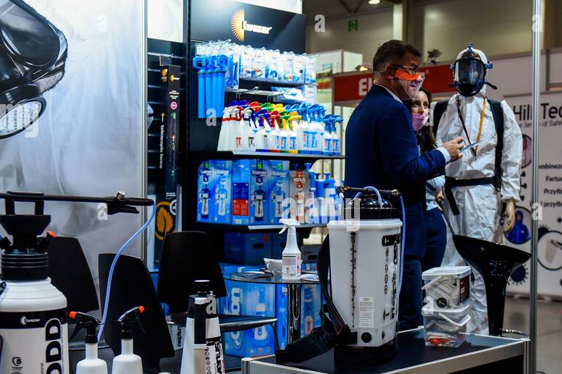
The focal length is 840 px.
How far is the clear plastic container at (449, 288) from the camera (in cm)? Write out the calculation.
Edges: (422, 287), (470, 287)
True size ≈ 17.7 cm
Size in pixels = 470 - 422 = 48 px
Distance from the camera = focal length * true size / size in pixels = 840 * 17.7 / 48 = 309.8 cm
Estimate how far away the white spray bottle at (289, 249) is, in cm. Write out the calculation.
Edges: (290, 218), (291, 280)
True size ≈ 32.0 cm
Size in pixels = sqrt((291 - 290)^2 + (280 - 218)^2) = 62 px
Distance from the camera = focal length * true size / size in pixels = 840 * 32.0 / 62 = 433.5 cm
